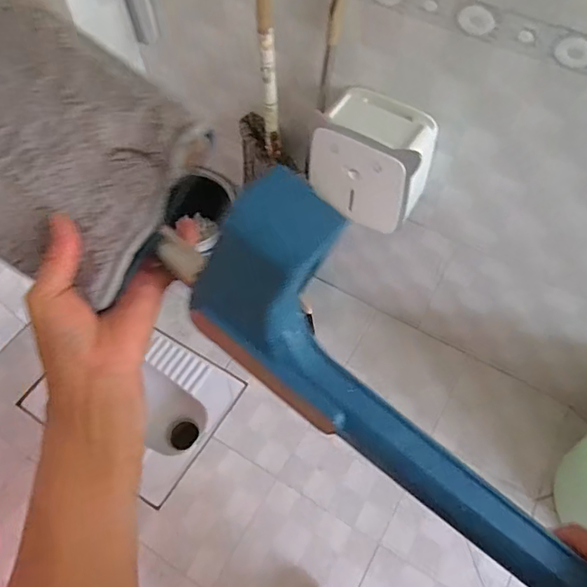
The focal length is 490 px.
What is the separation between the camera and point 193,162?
12.22 inches

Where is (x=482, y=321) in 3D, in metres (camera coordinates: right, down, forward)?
(0.503, 0.073, 1.277)

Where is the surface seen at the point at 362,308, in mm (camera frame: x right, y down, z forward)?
(217, 47, 1517)

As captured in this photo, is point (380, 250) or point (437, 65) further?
point (380, 250)

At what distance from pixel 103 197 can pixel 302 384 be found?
0.173 m

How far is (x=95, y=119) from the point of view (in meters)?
0.305

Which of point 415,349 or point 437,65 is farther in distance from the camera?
point 415,349

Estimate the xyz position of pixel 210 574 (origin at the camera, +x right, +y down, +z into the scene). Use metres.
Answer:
(-0.202, 0.684, 1.191)

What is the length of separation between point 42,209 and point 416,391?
52.00 inches

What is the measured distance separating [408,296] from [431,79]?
677 millimetres

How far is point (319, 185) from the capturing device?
0.979 m

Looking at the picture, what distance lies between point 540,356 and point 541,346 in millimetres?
42

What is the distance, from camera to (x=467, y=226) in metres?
1.057

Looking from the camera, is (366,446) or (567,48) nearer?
(366,446)

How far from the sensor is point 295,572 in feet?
3.809

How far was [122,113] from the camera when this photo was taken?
305 millimetres

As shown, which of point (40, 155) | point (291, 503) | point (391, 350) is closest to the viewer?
point (40, 155)

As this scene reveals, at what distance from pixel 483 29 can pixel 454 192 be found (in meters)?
0.342

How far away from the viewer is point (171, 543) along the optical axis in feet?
3.995

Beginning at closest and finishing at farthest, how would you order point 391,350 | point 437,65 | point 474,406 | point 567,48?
point 567,48 < point 437,65 < point 474,406 < point 391,350

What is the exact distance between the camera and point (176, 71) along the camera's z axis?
113.1 centimetres

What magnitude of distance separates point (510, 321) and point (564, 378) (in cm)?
21.9

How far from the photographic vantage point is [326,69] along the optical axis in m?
0.867
